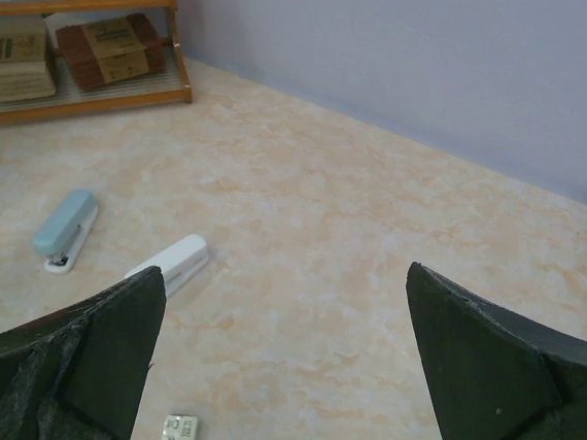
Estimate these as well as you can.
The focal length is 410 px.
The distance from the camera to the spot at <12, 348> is 7.5 cm.
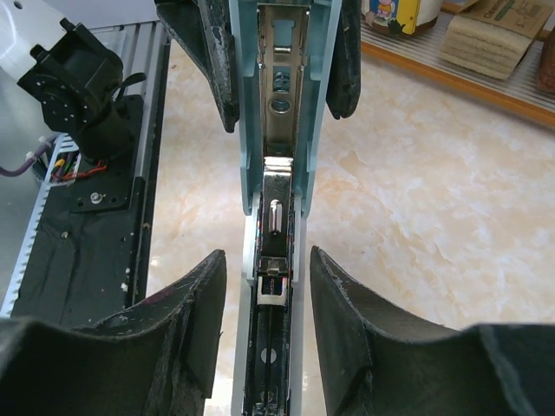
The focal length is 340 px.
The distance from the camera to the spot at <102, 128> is 39.3 cm.
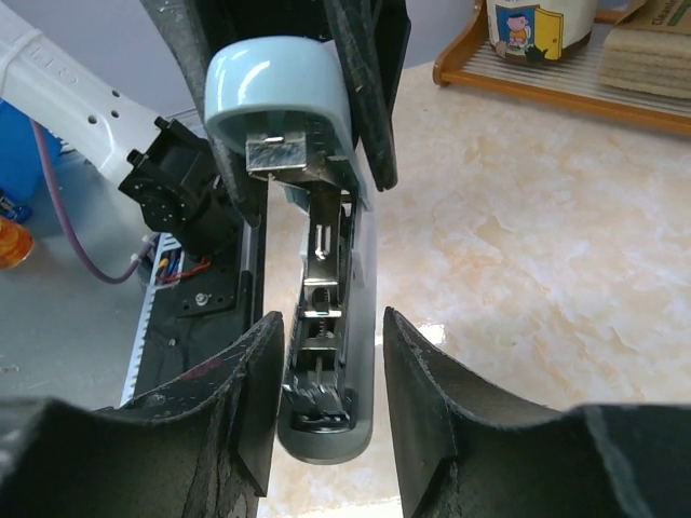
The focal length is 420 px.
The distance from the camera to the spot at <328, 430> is 11.1 cm.
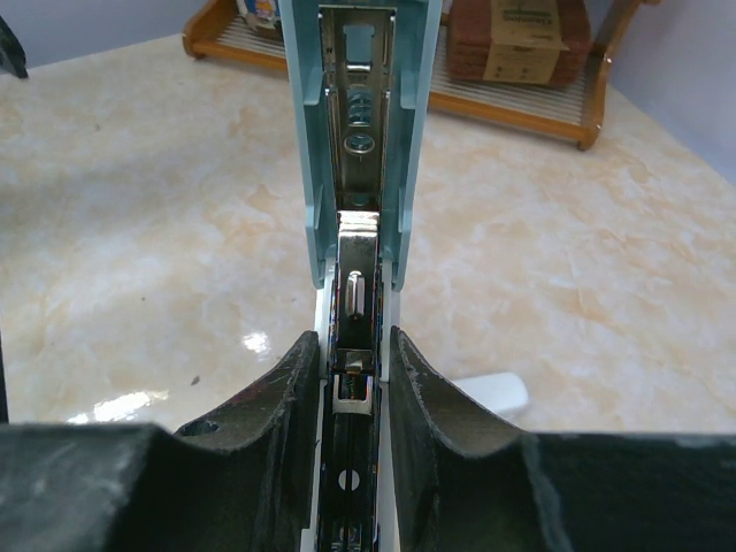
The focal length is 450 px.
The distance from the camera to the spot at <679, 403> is 35.1 cm.
